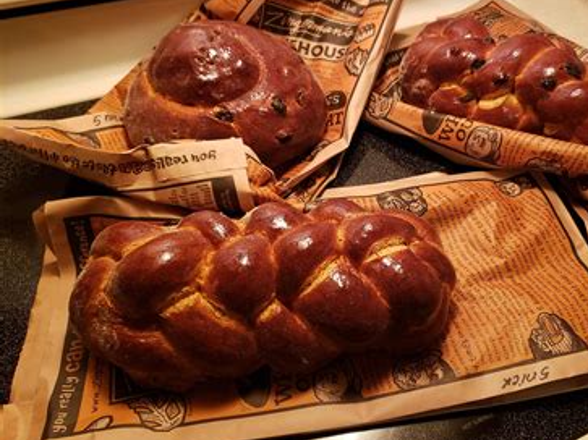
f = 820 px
Input: What is the depth value of the braided challah loaf at (261, 290) in cm? Roughly is fine. Return JSON.
Output: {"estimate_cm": 59}
Input: which one is more distant pixel (162, 81) or pixel (337, 377)
Return JSON.
Output: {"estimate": "pixel (162, 81)"}
Input: Estimate depth: pixel (394, 262). Use cm. Roughly is fine. Return JSON.
Output: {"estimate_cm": 61}
Input: What distance is pixel (266, 269) from the camera at in cm? Roughly is fine. Return JSON.
Output: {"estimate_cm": 59}
Input: Could you tell me how far apart the braided challah loaf at (261, 290) and pixel (337, 377) really are in cm? Roughly is fine. Return JSON.
Output: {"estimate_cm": 10}
Input: How long would a straight line from pixel (394, 262) to pixel (162, 81) be in cm? Roughly is fine. Return JSON.
Output: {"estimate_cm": 29}
